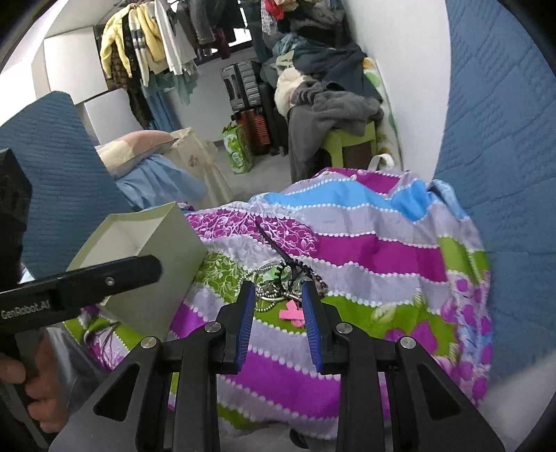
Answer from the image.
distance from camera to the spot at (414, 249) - 0.27 metres
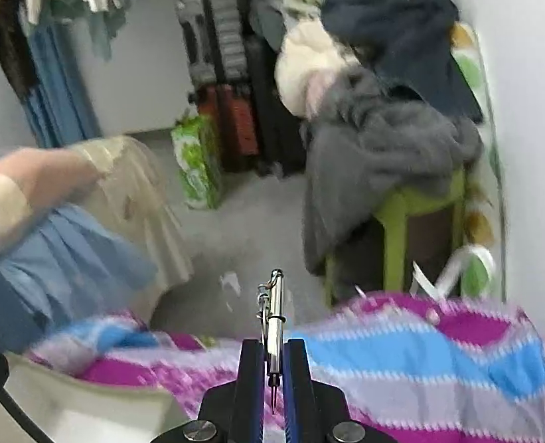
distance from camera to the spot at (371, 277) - 1.04 metres
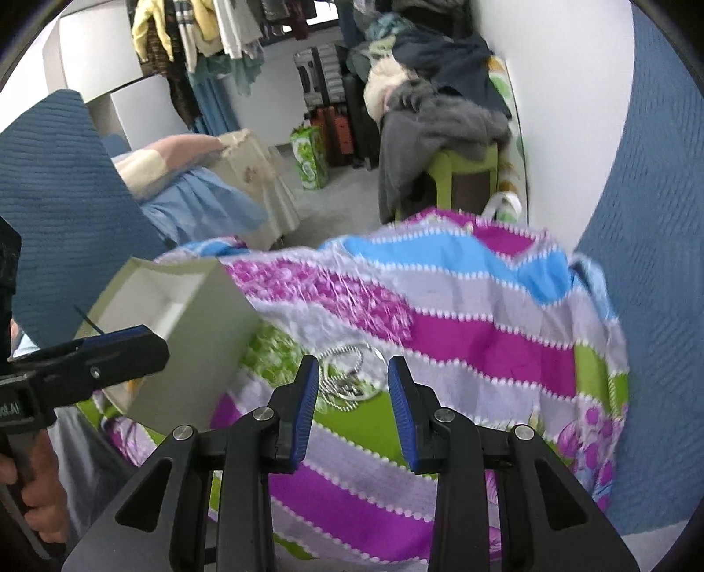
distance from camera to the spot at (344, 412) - 0.24 metres
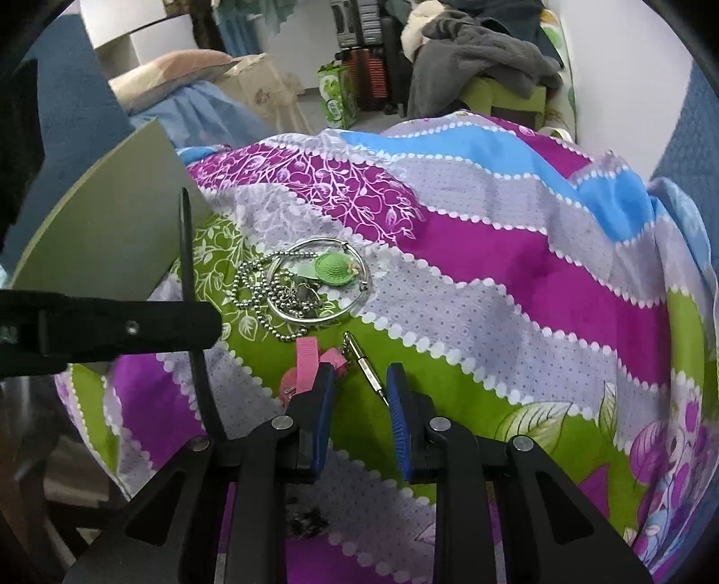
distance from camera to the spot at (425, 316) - 0.14 metres
